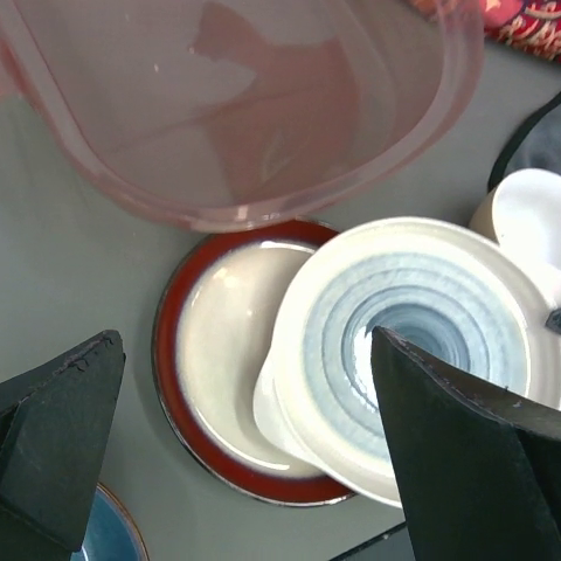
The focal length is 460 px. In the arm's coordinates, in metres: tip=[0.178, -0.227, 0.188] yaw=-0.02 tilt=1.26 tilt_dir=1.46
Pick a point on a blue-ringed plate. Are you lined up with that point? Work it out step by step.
Blue-ringed plate: at (411, 293)
Going straight down, the gripper lands at: (180, 398)
Gap right in the image ≈ 0.152 m
Gap up in the image ≈ 0.071 m
Image right, in the arm's axes = (cos(yaw), sin(yaw)) = (cos(-0.02), sin(-0.02)) = (1.000, -0.020)
Image up, in the arm's axes = (-sin(yaw), cos(yaw)) = (0.020, 1.000)
Move = gap right * image right + gap up * image up = 0.152 * (1.000, -0.020) + 0.071 * (0.020, 1.000) = (0.153, 0.068) m
New position = tip + move = (0.178, -0.227) + (0.153, 0.068) = (0.331, -0.159) m
Length of the move = sqrt(0.153^2 + 0.068^2) = 0.167 m
Lined up (within 0.02 m)? 0.167 >= 0.02, so no
